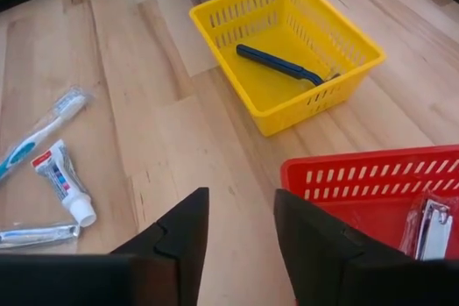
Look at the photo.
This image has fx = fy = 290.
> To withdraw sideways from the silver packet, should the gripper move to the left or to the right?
right
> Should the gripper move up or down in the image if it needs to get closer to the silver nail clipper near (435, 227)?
down
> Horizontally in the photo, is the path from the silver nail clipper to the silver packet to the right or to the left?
left
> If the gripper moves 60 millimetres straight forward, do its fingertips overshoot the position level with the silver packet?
no
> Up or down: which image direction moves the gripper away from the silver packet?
up
